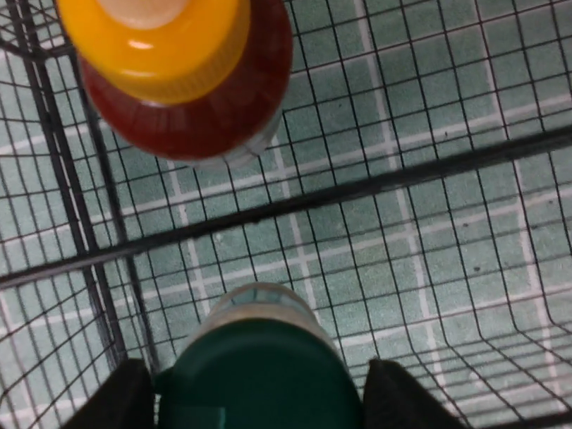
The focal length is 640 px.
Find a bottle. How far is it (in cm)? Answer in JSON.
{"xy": [183, 48], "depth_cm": 11.5}
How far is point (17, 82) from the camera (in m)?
0.288
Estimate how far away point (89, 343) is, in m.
0.295
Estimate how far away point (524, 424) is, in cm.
17.4
